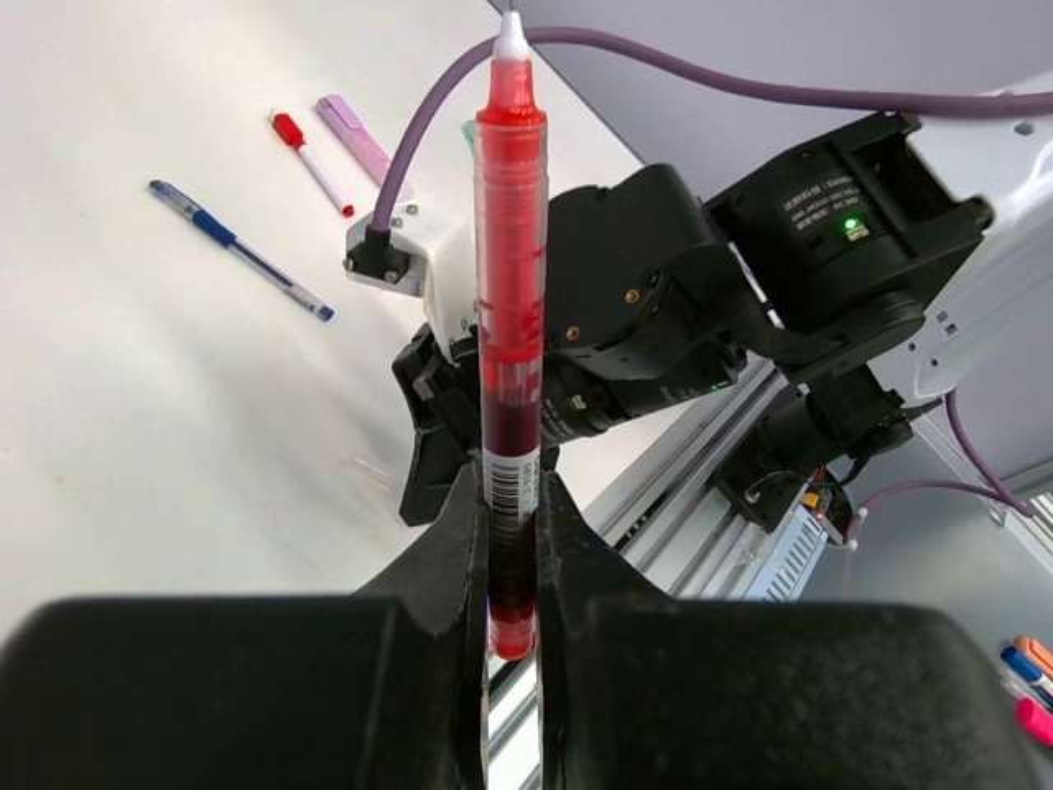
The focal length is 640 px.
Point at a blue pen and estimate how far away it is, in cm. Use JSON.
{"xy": [176, 201], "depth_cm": 43.3}
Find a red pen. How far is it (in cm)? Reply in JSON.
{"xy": [283, 122], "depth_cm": 51.7}
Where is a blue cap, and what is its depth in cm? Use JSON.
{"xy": [1022, 665], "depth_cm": 3.2}
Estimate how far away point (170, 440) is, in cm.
35.5
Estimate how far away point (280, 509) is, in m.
0.366
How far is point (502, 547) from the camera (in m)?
0.115
